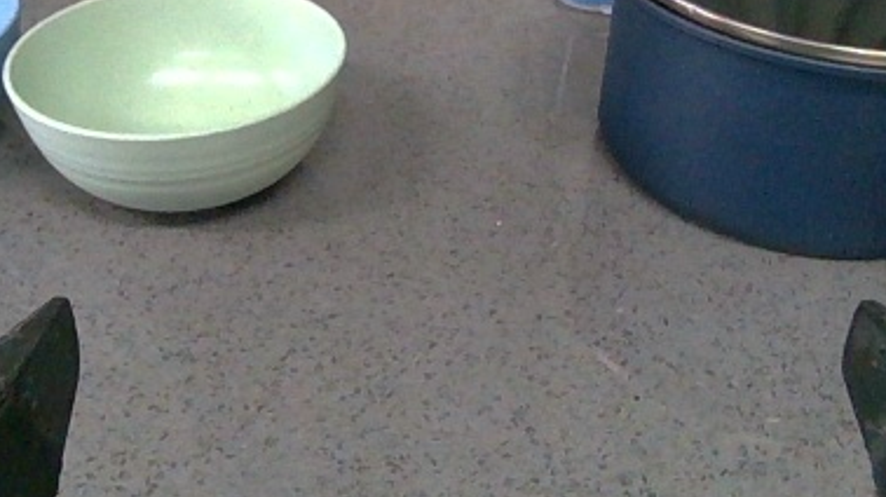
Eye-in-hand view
Identify whether the green bowl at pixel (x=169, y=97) is left or right of the gripper in the image.
Answer: left
How far into the scene is the green bowl, counting from the camera in cm? Number only.
Answer: 43.1
